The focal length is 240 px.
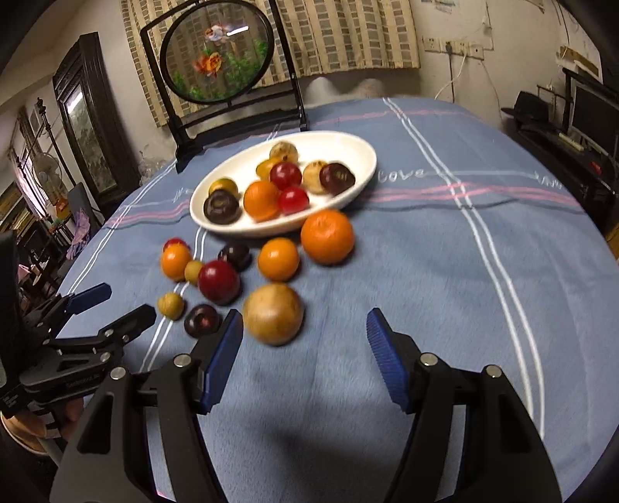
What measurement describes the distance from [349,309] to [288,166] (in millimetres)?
186

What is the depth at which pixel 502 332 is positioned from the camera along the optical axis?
0.12 meters

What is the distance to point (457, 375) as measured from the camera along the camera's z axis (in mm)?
68

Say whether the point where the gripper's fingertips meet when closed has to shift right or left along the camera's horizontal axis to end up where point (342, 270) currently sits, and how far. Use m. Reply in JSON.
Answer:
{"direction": "right", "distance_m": 0.029}

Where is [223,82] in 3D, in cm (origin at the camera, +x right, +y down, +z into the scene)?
(-20.2, -41.5, 44.7)

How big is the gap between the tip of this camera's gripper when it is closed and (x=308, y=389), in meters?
0.05

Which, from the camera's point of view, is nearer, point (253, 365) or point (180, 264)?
point (253, 365)

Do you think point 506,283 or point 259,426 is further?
point 506,283

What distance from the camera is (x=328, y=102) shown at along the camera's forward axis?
1.00 metres

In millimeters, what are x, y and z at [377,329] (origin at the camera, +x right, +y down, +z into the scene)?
(33, 35, 102)

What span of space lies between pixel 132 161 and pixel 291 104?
3.836 ft

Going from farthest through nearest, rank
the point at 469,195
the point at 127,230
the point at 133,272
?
the point at 127,230 → the point at 133,272 → the point at 469,195

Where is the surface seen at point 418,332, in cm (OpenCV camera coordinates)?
(7.6, 5.5, 14.3)

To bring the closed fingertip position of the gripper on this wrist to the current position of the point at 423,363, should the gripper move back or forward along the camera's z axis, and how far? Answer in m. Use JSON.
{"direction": "back", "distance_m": 0.059}

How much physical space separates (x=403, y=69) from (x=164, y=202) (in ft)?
3.73

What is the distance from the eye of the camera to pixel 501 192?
20.4cm

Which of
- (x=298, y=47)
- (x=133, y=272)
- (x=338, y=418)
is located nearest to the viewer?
(x=338, y=418)

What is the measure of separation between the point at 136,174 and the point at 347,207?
166.2cm

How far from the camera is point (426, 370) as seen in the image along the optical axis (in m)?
0.07

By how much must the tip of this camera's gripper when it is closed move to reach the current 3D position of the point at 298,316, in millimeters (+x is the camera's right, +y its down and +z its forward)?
(-7, 6, 28)

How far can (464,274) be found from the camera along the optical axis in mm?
163

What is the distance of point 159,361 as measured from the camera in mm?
169

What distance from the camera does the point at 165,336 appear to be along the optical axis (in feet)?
0.62

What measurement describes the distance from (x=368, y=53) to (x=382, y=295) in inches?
39.70

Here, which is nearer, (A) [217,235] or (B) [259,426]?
(B) [259,426]

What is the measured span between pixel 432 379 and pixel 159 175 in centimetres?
69.1

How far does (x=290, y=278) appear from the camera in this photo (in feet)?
0.68
